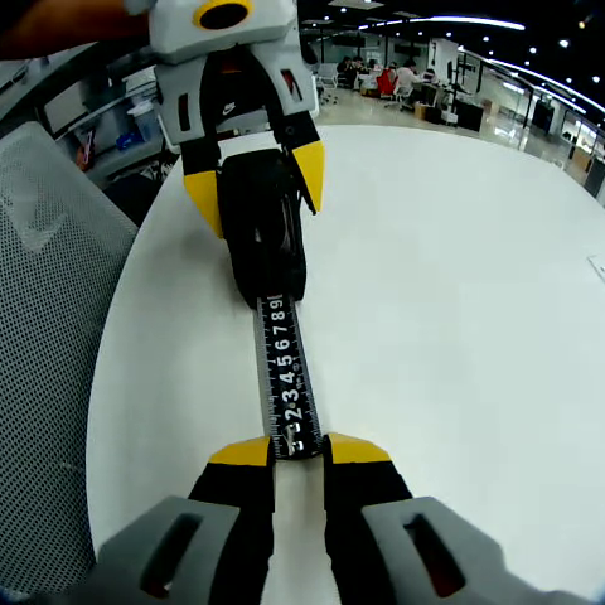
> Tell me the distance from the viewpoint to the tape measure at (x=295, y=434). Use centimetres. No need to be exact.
About 12 centimetres from the camera.
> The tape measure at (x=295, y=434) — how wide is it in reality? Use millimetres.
Close to 24 millimetres.
